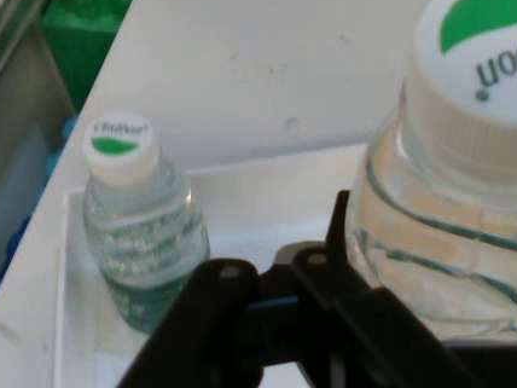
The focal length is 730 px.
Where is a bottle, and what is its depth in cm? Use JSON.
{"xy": [145, 230], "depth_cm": 34.7}
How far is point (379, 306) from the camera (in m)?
0.112
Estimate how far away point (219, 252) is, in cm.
49.4
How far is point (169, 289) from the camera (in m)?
0.381
